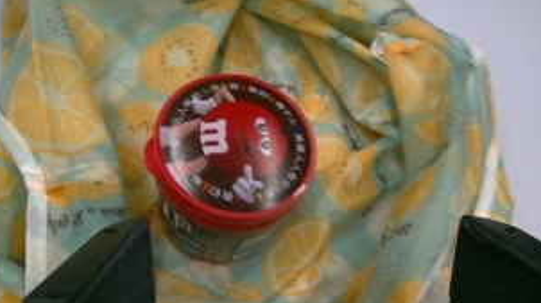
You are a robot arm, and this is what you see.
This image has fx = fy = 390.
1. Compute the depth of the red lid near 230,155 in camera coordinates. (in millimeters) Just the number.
146
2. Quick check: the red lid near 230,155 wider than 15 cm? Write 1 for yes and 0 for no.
0
